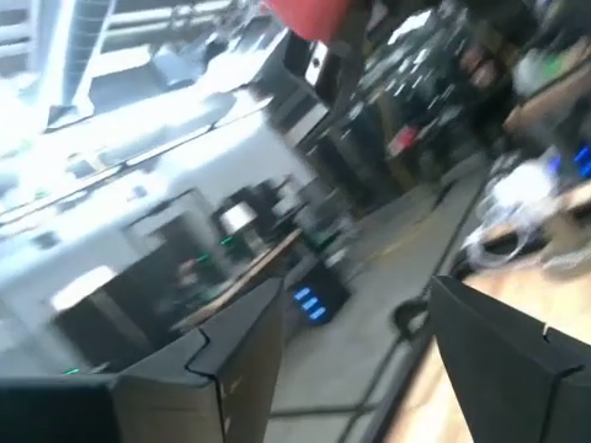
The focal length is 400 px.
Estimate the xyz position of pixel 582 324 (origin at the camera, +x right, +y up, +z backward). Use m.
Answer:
(0.327, -0.117, -0.424)

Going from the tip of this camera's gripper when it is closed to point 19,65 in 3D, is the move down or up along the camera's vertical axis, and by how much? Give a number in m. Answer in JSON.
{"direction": "up", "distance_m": 1.168}

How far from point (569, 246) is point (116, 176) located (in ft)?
14.214

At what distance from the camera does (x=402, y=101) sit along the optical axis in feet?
15.058

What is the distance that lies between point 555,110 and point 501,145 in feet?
9.043

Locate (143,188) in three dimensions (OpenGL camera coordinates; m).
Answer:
(-1.569, 0.338, -4.266)

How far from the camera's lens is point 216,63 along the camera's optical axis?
4147 mm

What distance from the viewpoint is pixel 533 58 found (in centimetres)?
193.3

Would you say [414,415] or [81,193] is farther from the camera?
[81,193]

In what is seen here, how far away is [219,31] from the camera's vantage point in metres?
4.033

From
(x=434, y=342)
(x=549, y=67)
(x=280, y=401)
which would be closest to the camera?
(x=434, y=342)

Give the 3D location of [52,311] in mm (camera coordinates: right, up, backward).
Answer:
(-2113, -791, -3617)

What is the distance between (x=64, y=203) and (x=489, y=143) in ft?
14.519

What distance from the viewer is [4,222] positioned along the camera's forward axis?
3715 mm

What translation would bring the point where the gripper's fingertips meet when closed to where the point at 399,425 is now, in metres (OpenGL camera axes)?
(0.114, -0.240, -0.386)

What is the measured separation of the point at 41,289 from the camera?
3656mm

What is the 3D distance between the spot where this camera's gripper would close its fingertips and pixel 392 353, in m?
2.768

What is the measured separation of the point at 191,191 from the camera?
4.414 m

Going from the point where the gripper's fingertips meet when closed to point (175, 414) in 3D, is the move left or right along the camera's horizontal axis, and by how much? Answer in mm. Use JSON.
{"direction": "left", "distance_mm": 32}

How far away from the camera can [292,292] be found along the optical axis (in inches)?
156.80

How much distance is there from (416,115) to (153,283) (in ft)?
11.110

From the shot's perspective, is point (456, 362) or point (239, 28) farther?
point (239, 28)

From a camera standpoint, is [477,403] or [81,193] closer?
[477,403]

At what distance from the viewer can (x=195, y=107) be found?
4743 millimetres

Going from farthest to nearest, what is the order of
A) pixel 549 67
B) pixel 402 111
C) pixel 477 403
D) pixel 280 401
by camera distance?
pixel 402 111 > pixel 280 401 > pixel 549 67 > pixel 477 403

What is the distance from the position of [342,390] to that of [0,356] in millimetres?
2800

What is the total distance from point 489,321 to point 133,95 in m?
4.190
